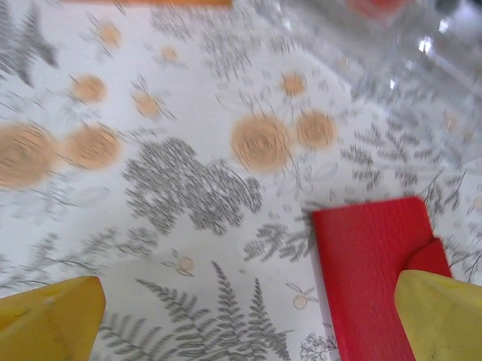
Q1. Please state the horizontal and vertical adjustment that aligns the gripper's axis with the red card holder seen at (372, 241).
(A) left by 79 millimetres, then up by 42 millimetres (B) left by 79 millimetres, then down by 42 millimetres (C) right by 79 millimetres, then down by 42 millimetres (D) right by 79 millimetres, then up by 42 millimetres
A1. C

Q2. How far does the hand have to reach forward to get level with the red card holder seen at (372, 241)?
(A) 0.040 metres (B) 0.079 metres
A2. B

